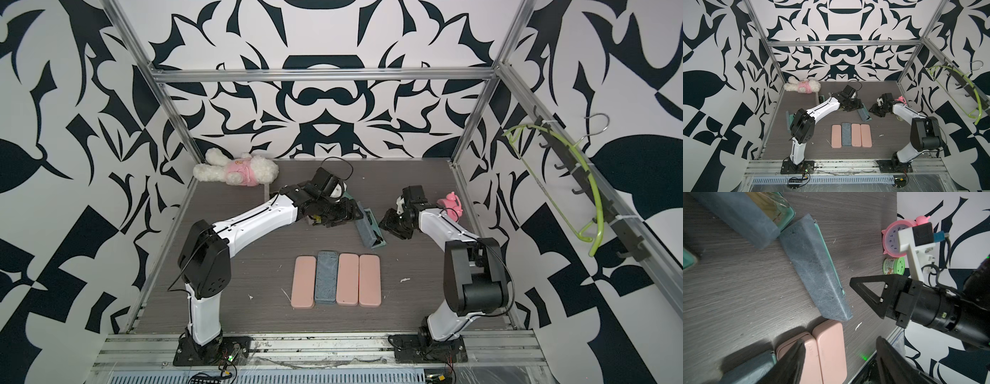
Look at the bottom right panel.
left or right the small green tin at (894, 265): Right
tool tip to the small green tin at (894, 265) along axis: 29.1 cm
